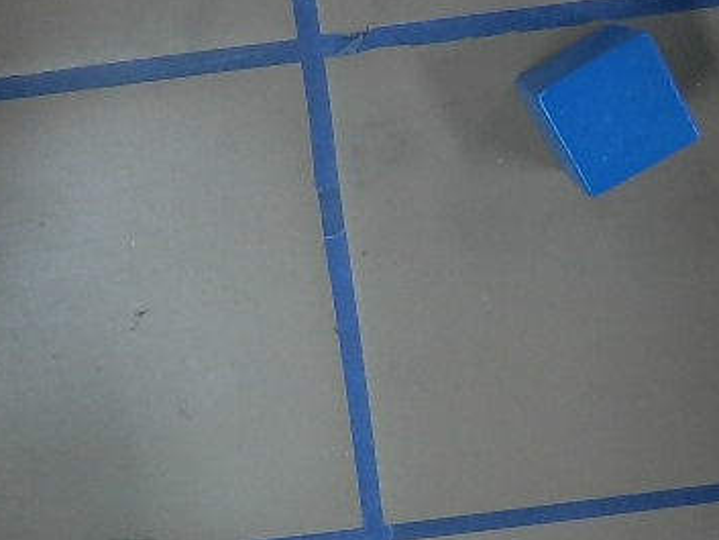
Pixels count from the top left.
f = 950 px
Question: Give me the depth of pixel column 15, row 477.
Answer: 46 centimeters

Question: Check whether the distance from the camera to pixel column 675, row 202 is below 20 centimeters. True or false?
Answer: false

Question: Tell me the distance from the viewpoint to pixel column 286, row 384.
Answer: 45 centimeters

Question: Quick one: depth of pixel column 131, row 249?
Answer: 43 centimeters

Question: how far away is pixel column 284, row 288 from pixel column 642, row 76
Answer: 18 centimeters

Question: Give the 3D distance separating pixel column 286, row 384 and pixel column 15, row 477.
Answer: 14 centimeters

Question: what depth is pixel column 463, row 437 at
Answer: 46 centimeters

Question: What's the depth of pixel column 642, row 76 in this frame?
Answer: 36 centimeters

